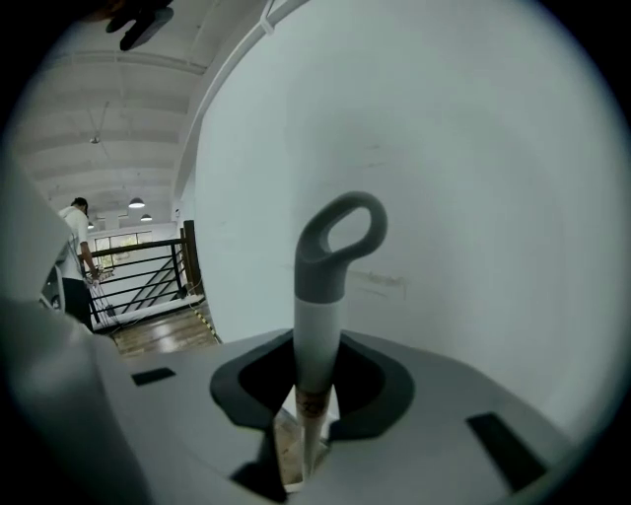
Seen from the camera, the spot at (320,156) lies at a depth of 9.7 inches.
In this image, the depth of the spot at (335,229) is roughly 9.8 inches.
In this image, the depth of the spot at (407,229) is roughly 7.2 inches.
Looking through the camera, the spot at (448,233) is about 5.9 inches away.
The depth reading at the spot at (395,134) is 6.5 inches.
